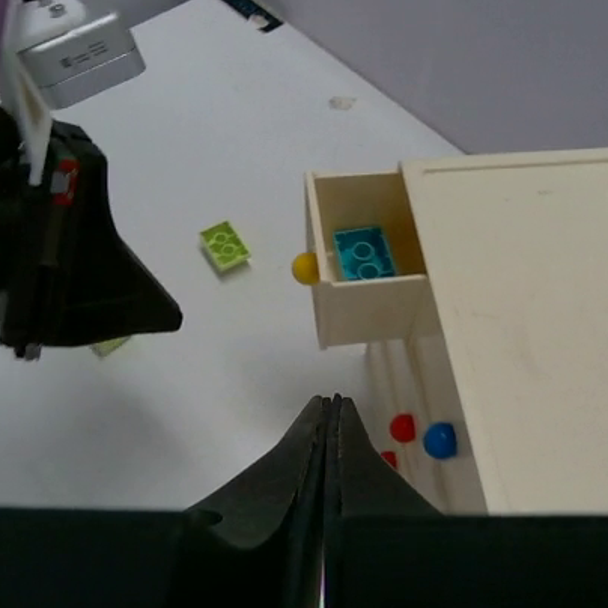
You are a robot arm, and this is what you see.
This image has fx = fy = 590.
[request] If the goal is to get the red knob at <402, 426> nearer the photo's vertical midline, should I tap its right or left side?
[reply] Right
[request] Suppose someone mistakenly exchanged the positions of the yellow knob at <304, 265> and the red knob at <402, 426>. Would the red knob at <402, 426> end up on the left or right of the yellow knob at <304, 265> from this camera's view?
[reply] Left
